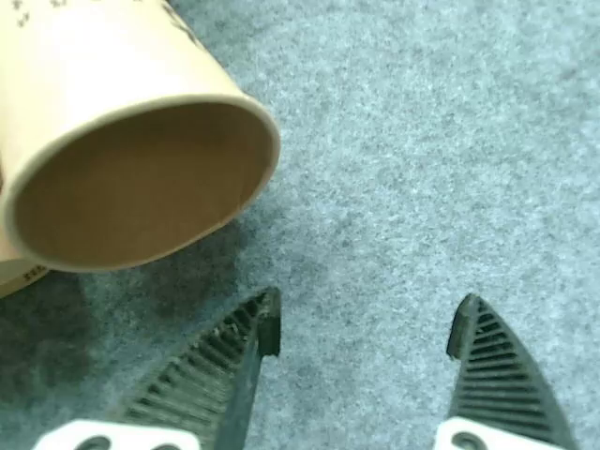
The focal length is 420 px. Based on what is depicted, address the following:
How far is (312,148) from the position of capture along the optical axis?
161 mm

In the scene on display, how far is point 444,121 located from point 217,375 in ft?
0.411

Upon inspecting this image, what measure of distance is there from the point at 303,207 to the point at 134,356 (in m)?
0.077

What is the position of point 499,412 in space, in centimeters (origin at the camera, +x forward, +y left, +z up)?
(8.3, -3.8, -3.7)

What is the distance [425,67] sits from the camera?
169 mm

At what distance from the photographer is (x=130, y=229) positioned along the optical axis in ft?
0.424

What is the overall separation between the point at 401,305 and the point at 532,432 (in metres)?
0.071

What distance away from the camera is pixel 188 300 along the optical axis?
0.148 m

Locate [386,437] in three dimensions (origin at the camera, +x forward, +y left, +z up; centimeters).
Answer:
(13.8, -2.6, -6.9)

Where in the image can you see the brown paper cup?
[131,141]

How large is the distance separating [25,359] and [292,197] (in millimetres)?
106

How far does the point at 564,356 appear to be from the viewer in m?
0.144

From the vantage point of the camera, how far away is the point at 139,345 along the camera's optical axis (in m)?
0.144

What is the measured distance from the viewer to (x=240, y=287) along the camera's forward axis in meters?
0.149

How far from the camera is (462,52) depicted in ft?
0.561
